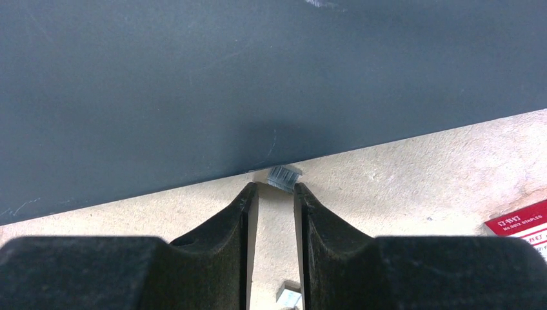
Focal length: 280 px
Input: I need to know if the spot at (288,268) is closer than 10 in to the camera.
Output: Yes
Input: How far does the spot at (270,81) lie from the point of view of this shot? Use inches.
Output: 3.4
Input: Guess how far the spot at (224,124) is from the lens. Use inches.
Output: 3.6
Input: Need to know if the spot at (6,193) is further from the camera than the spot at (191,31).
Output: Yes
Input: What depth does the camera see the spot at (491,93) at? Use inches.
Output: 3.4
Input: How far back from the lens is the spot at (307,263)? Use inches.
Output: 3.4
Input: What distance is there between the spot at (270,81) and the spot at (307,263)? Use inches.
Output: 2.3
